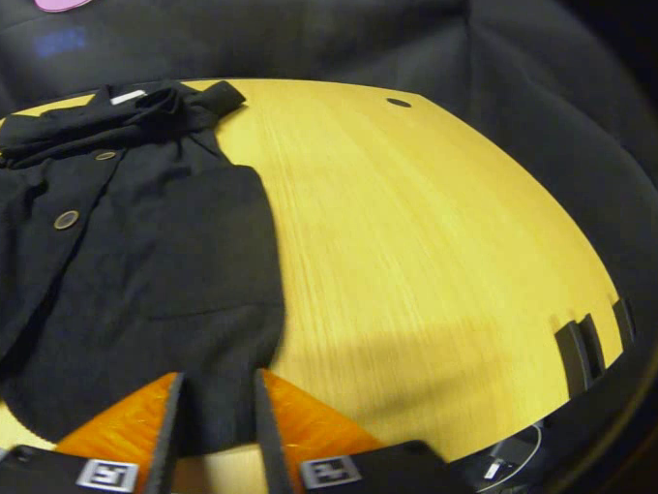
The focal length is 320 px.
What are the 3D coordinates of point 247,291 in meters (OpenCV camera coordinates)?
(-0.047, 0.029, 0.179)

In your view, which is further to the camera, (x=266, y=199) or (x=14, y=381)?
(x=266, y=199)

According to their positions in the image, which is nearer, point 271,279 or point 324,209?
point 271,279

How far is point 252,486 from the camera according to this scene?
0.334 feet

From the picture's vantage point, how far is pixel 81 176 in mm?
250

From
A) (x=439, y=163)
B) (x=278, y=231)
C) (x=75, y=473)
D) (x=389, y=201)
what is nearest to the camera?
(x=75, y=473)

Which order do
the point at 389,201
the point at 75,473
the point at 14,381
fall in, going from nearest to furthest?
the point at 75,473 < the point at 14,381 < the point at 389,201

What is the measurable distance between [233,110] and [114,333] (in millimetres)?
421

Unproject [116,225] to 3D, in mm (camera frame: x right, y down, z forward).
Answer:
(-161, -23, 207)

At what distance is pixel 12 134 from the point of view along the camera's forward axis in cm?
24.1

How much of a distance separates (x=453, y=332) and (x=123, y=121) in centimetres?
39.9

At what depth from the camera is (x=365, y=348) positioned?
6.90 inches

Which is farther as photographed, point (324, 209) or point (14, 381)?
point (324, 209)

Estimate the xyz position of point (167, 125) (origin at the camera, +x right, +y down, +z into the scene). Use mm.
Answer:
(-168, -164, 307)

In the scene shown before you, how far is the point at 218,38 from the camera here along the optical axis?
0.678 meters

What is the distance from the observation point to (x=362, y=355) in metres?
0.171

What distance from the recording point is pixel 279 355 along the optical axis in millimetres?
161

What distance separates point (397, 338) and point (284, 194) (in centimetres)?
16.9

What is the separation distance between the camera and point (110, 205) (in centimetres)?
22.5

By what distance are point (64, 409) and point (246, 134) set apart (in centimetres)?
38.6

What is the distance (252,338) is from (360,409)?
0.073 m

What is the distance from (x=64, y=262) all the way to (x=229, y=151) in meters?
0.228

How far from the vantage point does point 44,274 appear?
15.2cm
